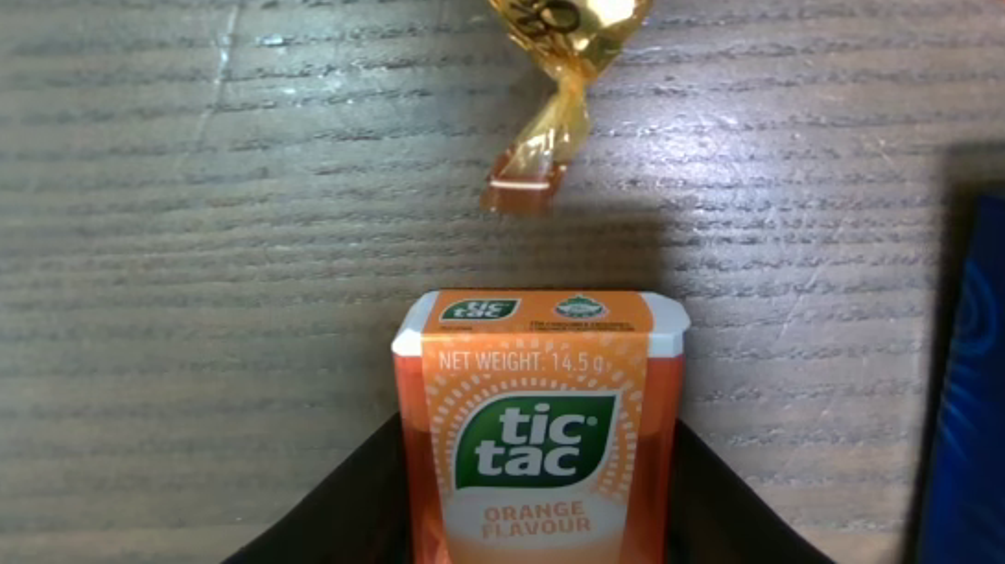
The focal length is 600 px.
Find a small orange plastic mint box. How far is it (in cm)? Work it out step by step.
Pixel: (535, 371)
Edge pixels: (404, 427), (673, 427)
Apparent size = 673 - 404 = 269 px
True size ≈ 3.4 cm
Depth = focal length * true size / apparent size = 600 * 3.4 / 269 = 7.6 cm
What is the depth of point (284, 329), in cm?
8.6
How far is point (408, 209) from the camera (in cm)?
8.2
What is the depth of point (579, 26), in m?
0.070
